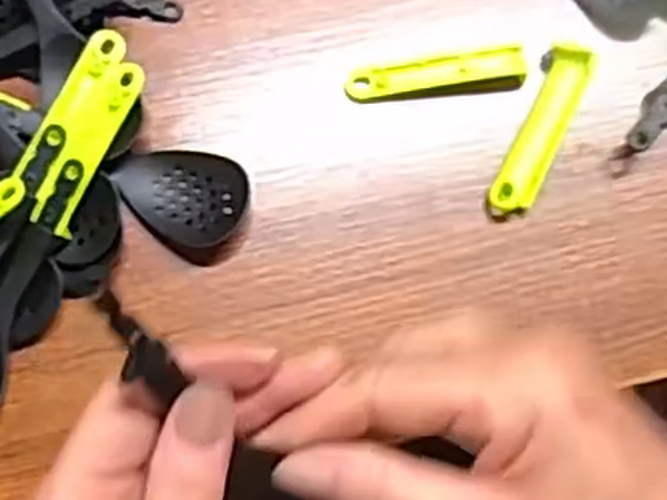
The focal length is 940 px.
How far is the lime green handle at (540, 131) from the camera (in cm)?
39.4
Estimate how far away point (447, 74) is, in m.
0.401
